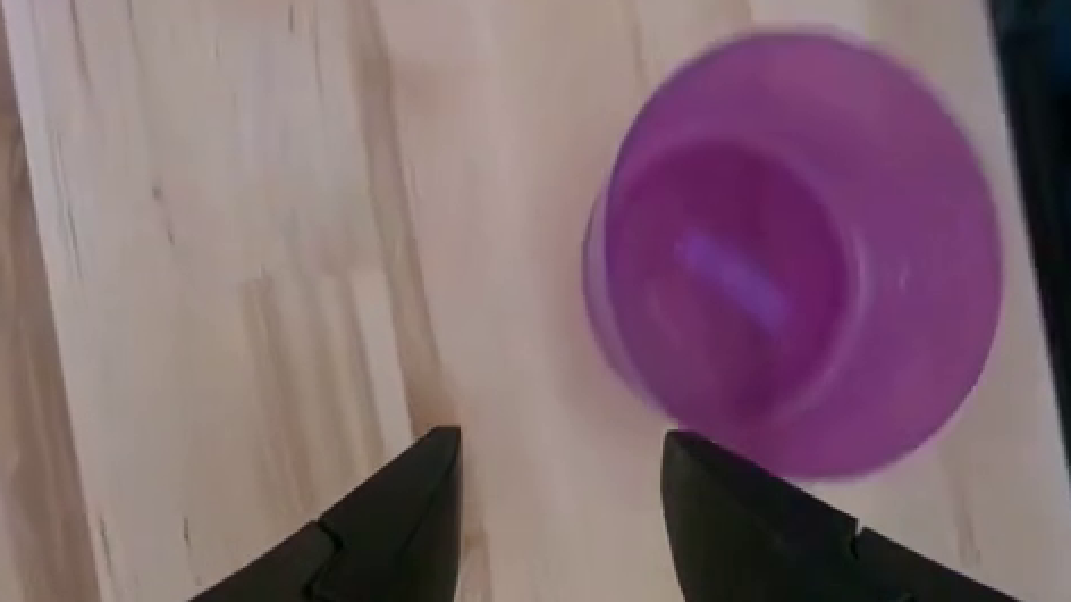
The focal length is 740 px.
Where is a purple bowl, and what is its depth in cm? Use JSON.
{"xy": [793, 248], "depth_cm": 24.4}
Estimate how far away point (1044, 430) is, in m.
0.270
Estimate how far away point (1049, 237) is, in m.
0.270
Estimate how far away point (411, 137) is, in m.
0.219
